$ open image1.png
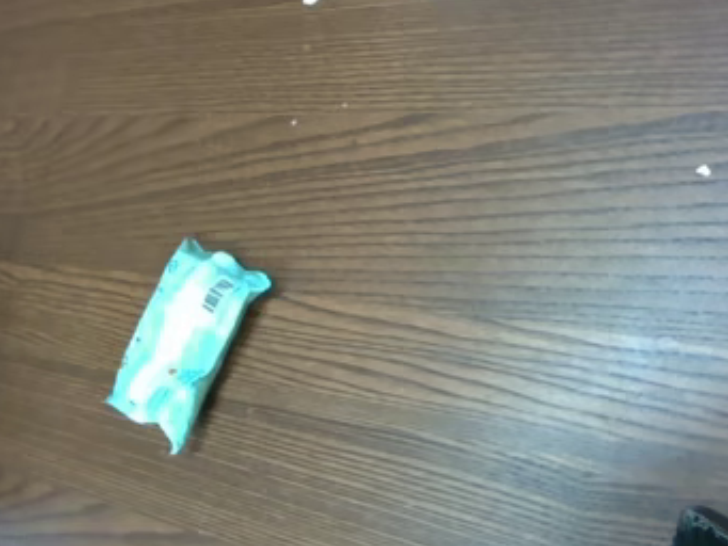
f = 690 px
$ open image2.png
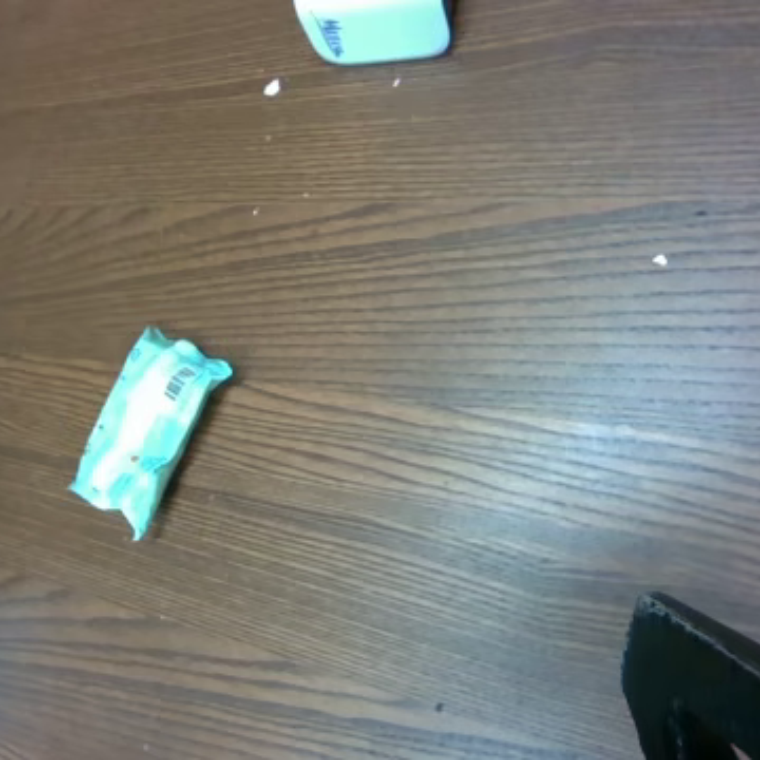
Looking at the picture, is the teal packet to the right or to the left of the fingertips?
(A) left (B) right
(A) left

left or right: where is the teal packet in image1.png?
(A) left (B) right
(A) left

